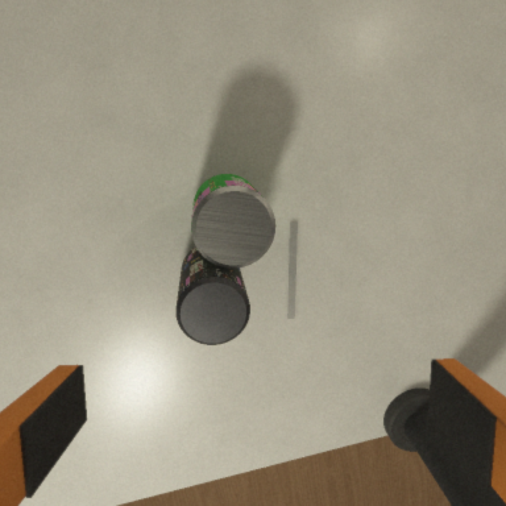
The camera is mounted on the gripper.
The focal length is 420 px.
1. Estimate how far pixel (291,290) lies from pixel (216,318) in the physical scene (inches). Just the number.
6.0
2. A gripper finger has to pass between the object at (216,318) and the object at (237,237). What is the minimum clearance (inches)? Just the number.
0.2
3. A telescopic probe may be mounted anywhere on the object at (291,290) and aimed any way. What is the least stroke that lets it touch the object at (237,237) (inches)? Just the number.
1.5
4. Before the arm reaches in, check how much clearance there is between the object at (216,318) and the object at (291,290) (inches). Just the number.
2.3
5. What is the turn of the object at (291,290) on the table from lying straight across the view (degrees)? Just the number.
90
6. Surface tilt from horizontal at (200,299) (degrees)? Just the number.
0
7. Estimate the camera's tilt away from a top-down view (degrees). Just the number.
18
